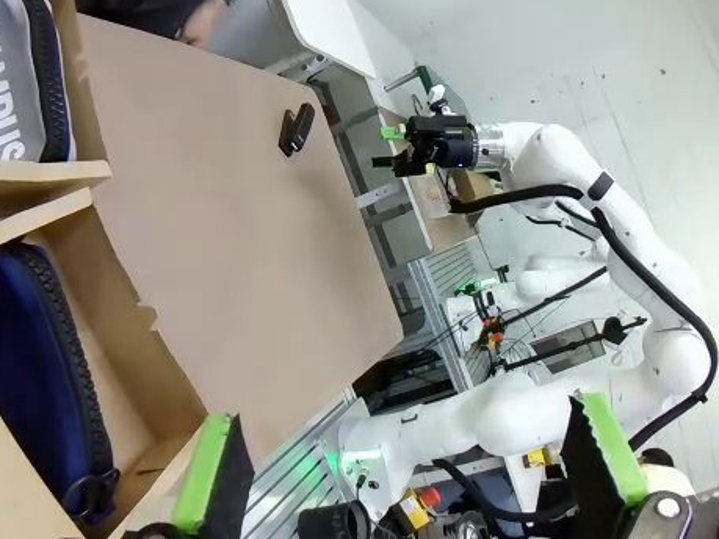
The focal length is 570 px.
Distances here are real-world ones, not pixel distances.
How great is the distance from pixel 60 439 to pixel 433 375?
7.487ft

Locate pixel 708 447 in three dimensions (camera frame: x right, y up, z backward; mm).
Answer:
(2273, -1161, -3091)

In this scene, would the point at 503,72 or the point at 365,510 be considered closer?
the point at 365,510

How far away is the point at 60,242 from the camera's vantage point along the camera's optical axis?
481 mm

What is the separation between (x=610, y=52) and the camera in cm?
297.5

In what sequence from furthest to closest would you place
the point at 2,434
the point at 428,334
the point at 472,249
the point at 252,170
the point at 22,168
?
1. the point at 472,249
2. the point at 428,334
3. the point at 252,170
4. the point at 22,168
5. the point at 2,434

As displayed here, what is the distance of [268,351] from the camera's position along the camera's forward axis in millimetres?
758

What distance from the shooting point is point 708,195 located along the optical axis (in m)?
2.88

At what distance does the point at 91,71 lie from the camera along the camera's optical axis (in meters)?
0.60

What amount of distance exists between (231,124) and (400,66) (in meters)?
1.72

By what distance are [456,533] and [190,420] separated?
988 millimetres

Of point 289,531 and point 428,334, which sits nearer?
point 289,531

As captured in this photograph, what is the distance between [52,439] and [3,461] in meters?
0.05

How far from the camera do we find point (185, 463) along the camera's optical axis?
438 mm

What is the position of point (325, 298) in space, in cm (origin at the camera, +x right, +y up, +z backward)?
(-5.8, -4.9, -95.2)

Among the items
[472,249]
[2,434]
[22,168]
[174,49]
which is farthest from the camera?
[472,249]

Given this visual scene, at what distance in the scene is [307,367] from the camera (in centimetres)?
83.6

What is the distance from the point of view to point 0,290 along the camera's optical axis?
34.7 centimetres

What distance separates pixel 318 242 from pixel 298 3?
756 mm

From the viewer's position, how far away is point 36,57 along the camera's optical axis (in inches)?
16.01

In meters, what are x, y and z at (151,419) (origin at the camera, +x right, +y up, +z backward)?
(-0.204, -0.145, -0.518)

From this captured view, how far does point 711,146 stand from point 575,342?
1.49 m

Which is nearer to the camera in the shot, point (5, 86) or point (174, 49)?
point (5, 86)
